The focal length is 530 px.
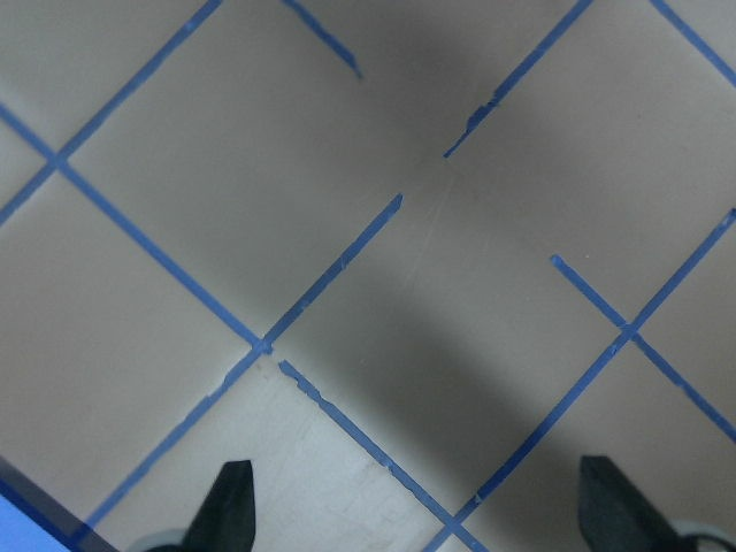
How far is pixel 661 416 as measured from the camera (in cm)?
50.0

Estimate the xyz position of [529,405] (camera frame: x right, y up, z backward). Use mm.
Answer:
(146, -117, -491)

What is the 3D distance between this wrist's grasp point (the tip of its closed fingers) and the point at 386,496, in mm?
350

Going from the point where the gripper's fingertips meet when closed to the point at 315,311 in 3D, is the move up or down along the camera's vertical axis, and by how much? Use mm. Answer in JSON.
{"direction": "up", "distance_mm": 28}

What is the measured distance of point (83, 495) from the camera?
462 mm

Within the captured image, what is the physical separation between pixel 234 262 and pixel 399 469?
23.8 centimetres

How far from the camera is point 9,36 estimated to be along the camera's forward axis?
1.491 ft

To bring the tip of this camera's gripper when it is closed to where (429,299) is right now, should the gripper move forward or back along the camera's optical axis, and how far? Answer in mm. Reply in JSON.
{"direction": "forward", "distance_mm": 323}

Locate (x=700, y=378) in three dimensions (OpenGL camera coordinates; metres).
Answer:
(0.312, -0.095, -0.503)

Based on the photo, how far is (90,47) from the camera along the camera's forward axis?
1.508 ft

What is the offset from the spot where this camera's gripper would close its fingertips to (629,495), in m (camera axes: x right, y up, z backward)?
(0.046, 0.008, 0.039)

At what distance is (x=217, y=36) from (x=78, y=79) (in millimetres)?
125

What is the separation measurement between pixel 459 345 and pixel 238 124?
27.9 centimetres

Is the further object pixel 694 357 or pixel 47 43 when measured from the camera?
pixel 694 357

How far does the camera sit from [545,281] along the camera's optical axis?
0.491 m

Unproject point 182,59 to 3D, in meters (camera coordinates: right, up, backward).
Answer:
(-0.165, 0.191, -0.466)

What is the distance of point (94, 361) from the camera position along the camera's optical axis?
18.18 inches

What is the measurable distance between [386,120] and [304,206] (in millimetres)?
108

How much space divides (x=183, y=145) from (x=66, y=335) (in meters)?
0.193

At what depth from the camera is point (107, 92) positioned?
46.1 centimetres

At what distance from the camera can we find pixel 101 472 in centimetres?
46.3

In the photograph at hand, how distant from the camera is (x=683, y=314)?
50.2cm

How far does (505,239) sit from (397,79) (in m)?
0.175

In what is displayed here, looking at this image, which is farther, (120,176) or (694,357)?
(694,357)
